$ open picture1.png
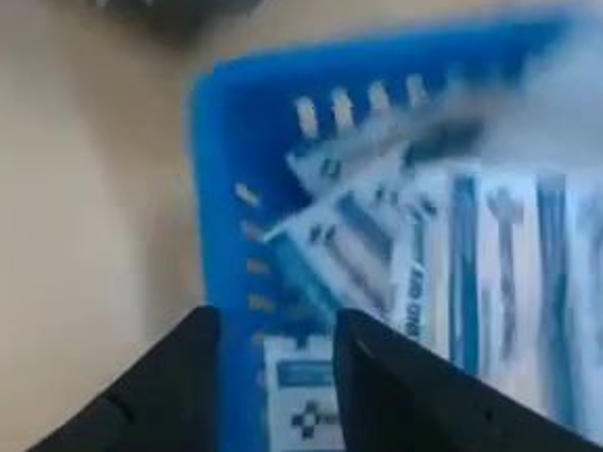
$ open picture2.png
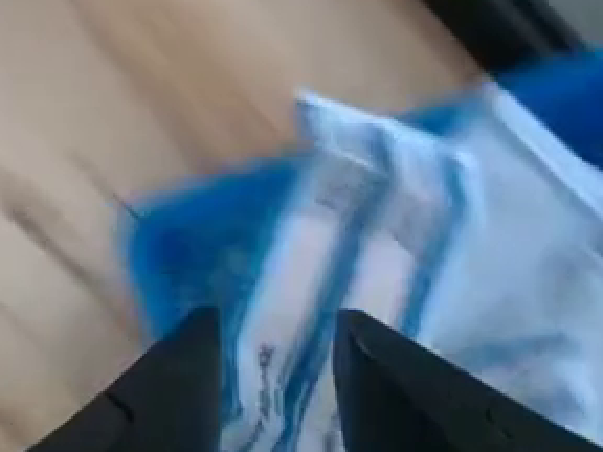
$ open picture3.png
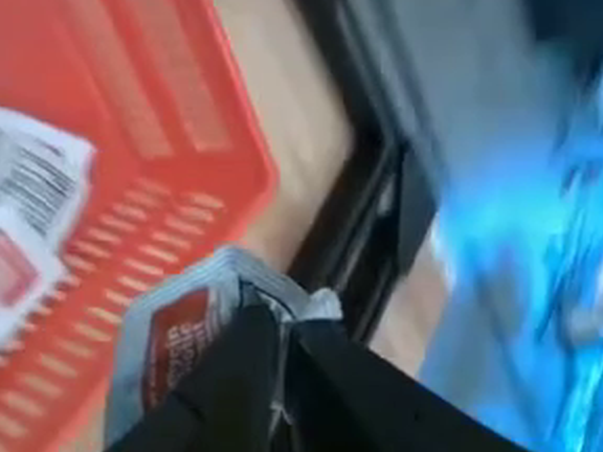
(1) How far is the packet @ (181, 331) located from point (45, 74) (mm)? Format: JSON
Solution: {"estimate_mm": 145}
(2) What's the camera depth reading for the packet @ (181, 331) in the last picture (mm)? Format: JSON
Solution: {"estimate_mm": 106}
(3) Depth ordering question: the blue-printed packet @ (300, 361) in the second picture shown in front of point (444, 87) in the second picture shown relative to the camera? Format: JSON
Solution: {"estimate": true}
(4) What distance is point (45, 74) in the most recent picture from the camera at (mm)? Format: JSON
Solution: {"estimate_mm": 216}
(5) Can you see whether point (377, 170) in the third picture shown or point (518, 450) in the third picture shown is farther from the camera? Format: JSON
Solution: {"estimate": "point (377, 170) in the third picture shown"}
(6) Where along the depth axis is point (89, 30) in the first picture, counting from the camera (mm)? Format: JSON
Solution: {"estimate_mm": 163}
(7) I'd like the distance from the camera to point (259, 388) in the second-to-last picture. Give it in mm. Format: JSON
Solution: {"estimate_mm": 126}
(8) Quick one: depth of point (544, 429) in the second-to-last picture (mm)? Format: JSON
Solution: {"estimate_mm": 71}
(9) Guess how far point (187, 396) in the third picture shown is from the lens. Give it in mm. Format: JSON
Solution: {"estimate_mm": 74}
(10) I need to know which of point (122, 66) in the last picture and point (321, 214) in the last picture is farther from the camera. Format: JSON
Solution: {"estimate": "point (321, 214) in the last picture"}
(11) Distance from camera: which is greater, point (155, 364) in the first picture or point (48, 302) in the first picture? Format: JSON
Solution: {"estimate": "point (48, 302) in the first picture"}
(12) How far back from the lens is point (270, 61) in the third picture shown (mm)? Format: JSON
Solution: {"estimate_mm": 315}
